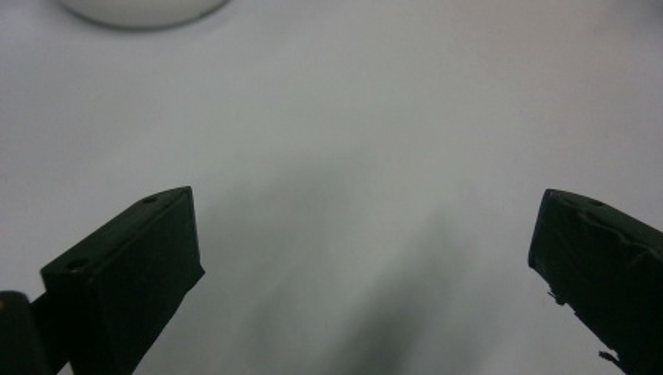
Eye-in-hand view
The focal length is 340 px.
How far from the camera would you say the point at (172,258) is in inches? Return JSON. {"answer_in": 3.0}
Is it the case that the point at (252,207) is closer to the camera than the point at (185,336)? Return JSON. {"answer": false}
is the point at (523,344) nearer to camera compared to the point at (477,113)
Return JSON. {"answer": true}
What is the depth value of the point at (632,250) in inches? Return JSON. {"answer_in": 2.4}
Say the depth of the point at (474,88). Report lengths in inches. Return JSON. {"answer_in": 7.6}
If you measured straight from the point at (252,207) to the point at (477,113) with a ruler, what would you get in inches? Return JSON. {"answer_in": 5.1}
